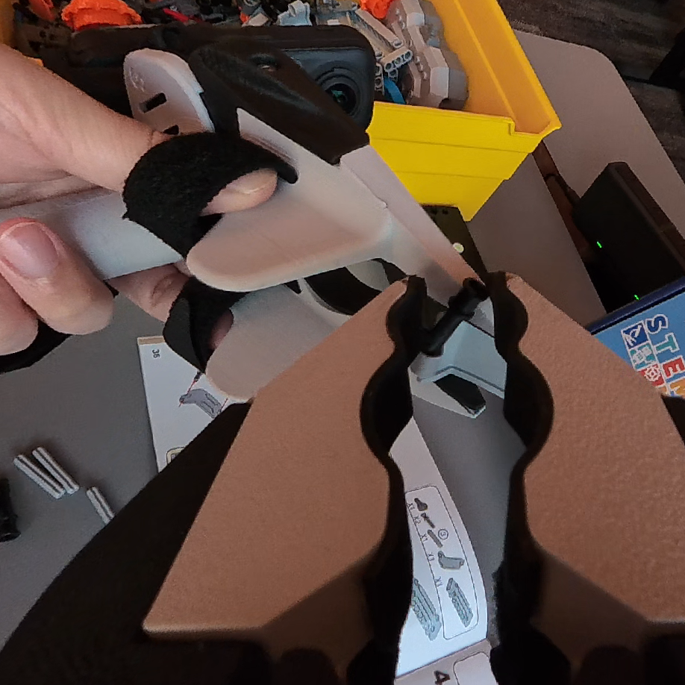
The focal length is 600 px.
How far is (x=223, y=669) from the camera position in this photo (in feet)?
0.211

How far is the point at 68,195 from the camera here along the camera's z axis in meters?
0.187

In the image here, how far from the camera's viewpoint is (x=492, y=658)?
0.883 ft

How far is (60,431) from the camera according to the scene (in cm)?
28.9

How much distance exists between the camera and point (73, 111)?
160 millimetres

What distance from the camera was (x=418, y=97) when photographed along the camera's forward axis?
0.406 meters

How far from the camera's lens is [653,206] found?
0.395m

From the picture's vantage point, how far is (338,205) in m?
0.164

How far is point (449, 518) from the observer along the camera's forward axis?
286 millimetres
